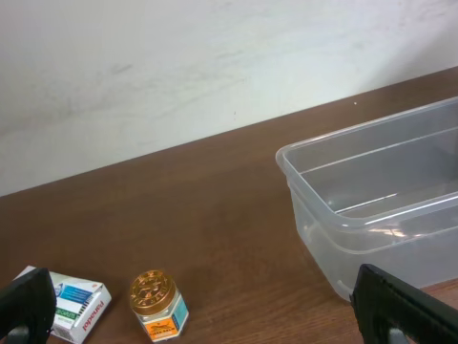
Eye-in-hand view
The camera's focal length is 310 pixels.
Operator: Is 0.3 m more than the distance from the fingertips to the jar located at (x=156, y=299)?
Robot: yes
Operator: Is 0.15 m more than the distance from the fingertips to the box located at (x=82, y=294)?
Robot: no
Operator: Is 0.1 m more than the distance from the fingertips to the yellow label located at (x=160, y=329)?
Robot: no
Operator: Is 0.56 m more than the distance from the fingertips to the container located at (x=402, y=199)?
Robot: yes
